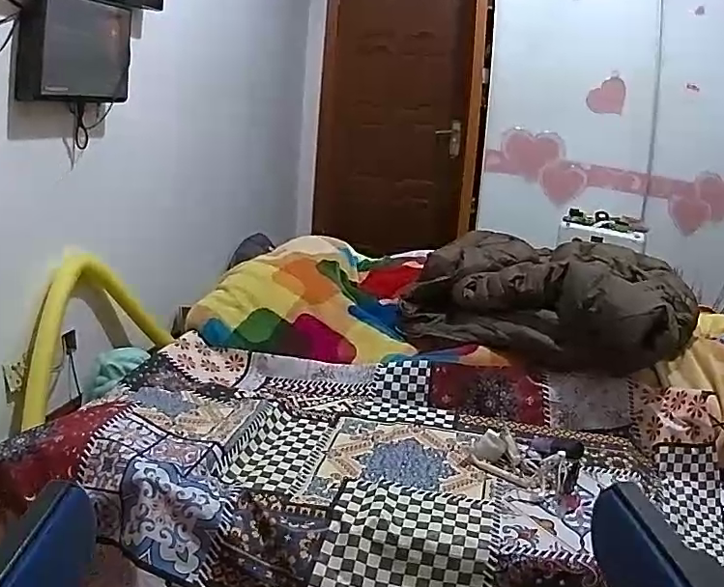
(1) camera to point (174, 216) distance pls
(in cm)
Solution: 212.3 centimetres.
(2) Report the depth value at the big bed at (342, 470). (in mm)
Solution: 745 millimetres.
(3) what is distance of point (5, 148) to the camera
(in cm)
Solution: 124.5 centimetres.
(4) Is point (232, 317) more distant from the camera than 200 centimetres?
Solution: No.
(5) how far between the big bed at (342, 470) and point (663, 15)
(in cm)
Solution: 254.6 centimetres.
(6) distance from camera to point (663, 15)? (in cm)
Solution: 224.4 centimetres.
